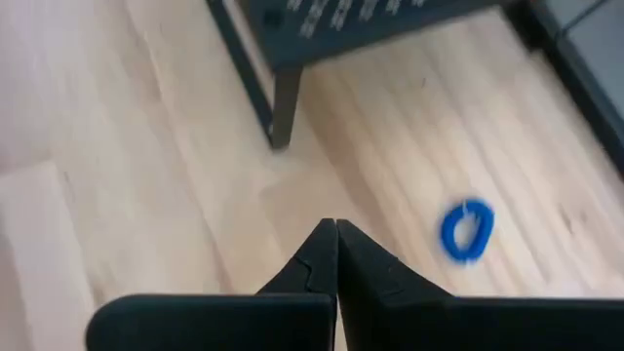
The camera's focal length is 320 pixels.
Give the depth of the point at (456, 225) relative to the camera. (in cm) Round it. 28 cm
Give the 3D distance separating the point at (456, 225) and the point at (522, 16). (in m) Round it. 0.25 m
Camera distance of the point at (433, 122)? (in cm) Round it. 30 cm
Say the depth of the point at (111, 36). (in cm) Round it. 28 cm
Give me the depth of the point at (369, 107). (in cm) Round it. 30 cm
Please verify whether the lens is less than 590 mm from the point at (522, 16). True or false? true
